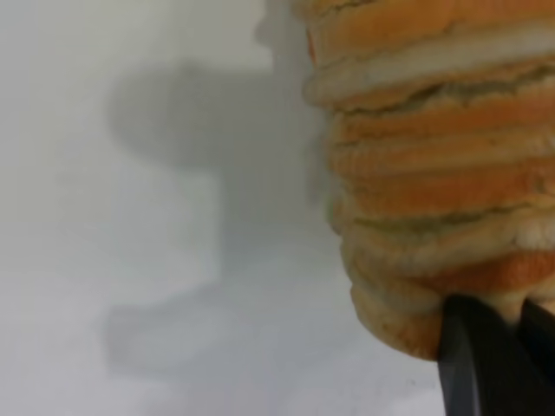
(1) For the log: distance between point (246, 102) and point (369, 403), in meters? A rough figure will do.
Solution: 0.12 m
(2) What's the depth to point (308, 134), in meters? A rough figure will do.
Solution: 0.17 m
(3) Distance between point (308, 134) and point (51, 35) please
I need it in meters. A rough figure will do.
Solution: 0.08 m
(4) What is the depth value of point (369, 403), in meters? A rough figure will do.
Solution: 0.19 m
(5) How much distance separates the camera from point (51, 35), in meters? A rough figure will do.
Solution: 0.16 m
